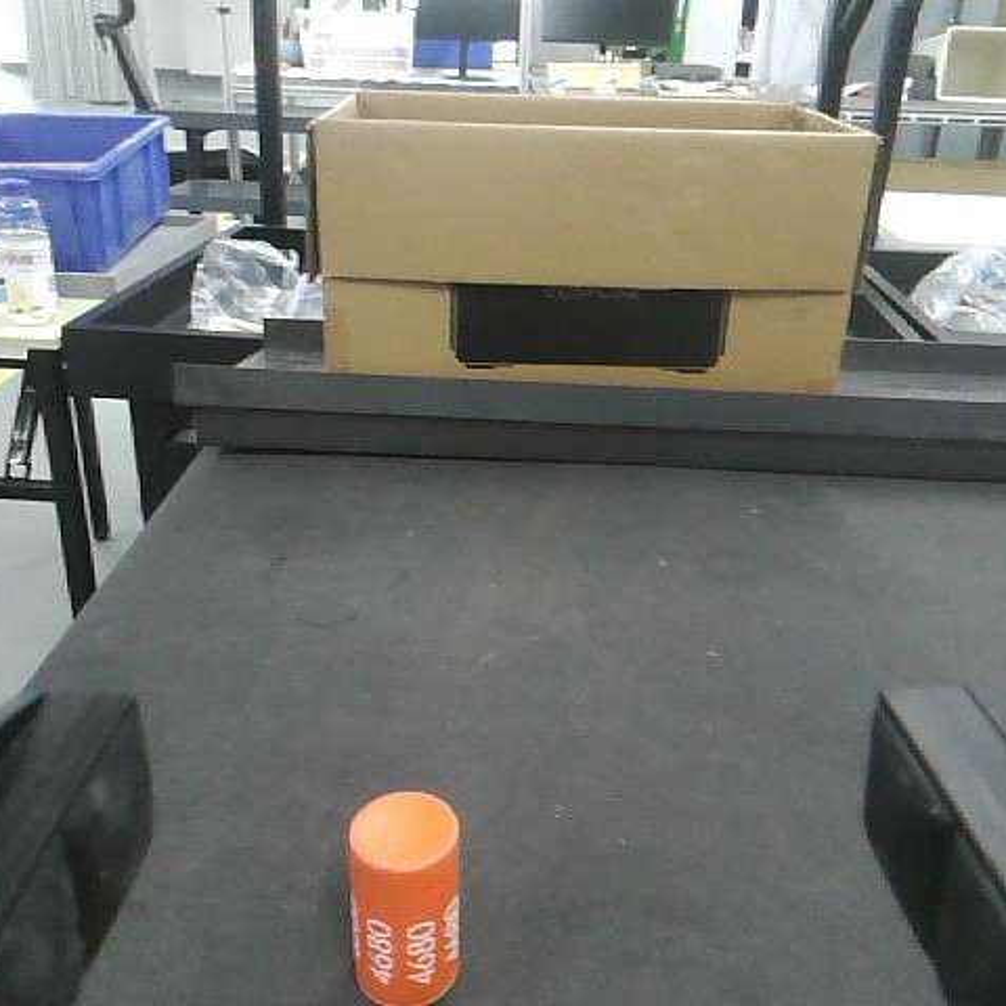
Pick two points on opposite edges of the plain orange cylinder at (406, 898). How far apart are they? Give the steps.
True size ≈ 4.3 cm
Edges: (350, 900), (457, 898)
Apparent size = √((457 - 350)² + (900 - 898)²) = 107 px
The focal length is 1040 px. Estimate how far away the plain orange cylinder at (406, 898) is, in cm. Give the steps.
Depth = focal length · true size / apparent size = 1040 · 4.3 / 107 = 41.8 cm
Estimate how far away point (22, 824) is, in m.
0.087
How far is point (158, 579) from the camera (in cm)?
74.1
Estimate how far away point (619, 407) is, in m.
0.888
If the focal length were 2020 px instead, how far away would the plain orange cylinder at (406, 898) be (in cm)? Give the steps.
Depth = focal length · true size / apparent size = 2020 · 4.3 / 107 = 81.2 cm
